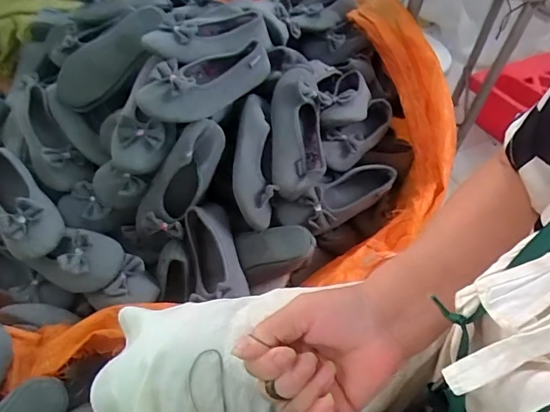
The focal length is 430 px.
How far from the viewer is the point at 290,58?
857 millimetres

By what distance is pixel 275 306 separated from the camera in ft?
1.336

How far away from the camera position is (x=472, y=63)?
4.264ft

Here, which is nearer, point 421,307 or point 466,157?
point 421,307

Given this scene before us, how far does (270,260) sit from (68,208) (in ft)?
1.219

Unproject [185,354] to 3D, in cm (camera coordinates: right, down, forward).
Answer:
(-7.5, 12.6, 36.1)

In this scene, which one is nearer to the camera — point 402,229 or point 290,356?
point 290,356

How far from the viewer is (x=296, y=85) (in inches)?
30.25

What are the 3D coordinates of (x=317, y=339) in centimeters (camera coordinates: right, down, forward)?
(2.9, 9.3, 30.0)

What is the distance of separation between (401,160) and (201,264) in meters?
0.492

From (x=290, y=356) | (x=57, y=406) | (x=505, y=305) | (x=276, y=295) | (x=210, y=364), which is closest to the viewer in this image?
(x=505, y=305)

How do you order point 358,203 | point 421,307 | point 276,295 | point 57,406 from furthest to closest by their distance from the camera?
1. point 358,203
2. point 57,406
3. point 276,295
4. point 421,307

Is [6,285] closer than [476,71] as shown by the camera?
Yes

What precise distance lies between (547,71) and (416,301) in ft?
4.342

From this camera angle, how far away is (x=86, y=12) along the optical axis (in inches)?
40.84

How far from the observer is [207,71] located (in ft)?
2.530

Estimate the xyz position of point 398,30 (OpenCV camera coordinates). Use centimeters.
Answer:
(26.6, -38.0, 94.3)

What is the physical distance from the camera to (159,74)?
68.8cm

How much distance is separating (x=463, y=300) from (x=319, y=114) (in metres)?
0.555

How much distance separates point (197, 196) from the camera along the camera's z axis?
722 millimetres

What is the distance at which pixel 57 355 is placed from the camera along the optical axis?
1.908ft

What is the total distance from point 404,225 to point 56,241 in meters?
0.571

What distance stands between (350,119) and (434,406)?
561 mm
